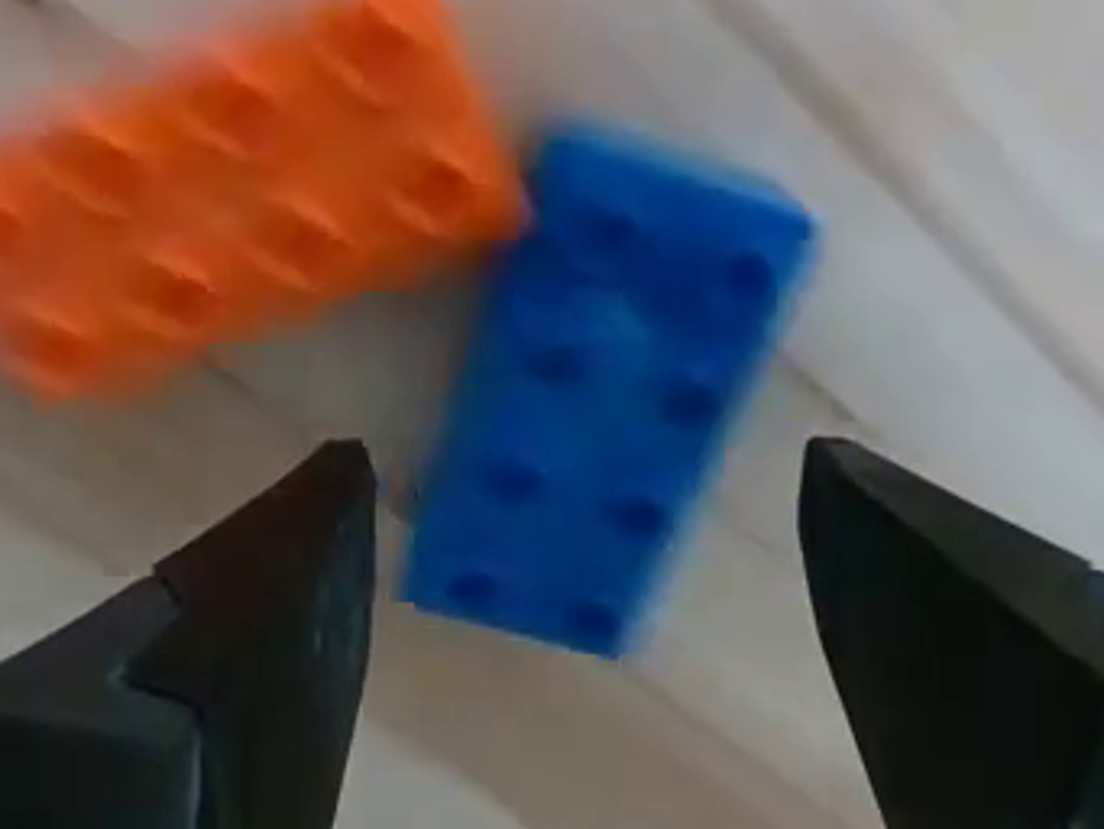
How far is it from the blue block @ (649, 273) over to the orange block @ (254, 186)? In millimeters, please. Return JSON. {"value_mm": 46}
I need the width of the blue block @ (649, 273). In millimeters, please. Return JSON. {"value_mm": 32}
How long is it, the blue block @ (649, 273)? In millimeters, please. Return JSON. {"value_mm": 64}
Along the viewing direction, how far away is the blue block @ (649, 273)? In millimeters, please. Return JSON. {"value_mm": 122}
